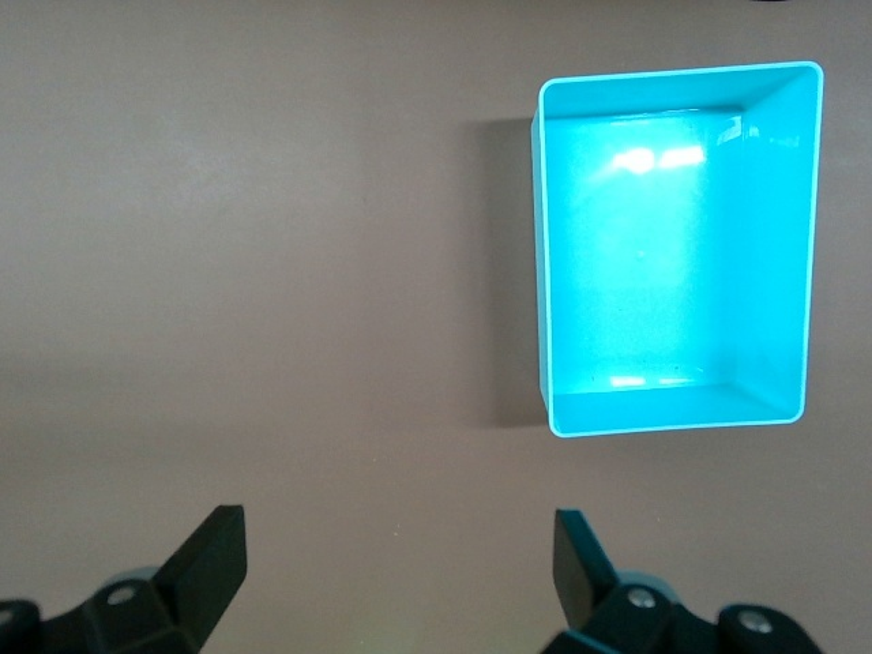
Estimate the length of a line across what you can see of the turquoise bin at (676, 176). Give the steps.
True size ≈ 32.8 cm
Edges: (676, 71), (687, 427)
Size in the image = √((687 - 676)² + (427 - 71)²) = 356 px
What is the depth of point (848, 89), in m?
0.541
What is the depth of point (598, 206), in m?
0.564
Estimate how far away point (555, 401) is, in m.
0.584
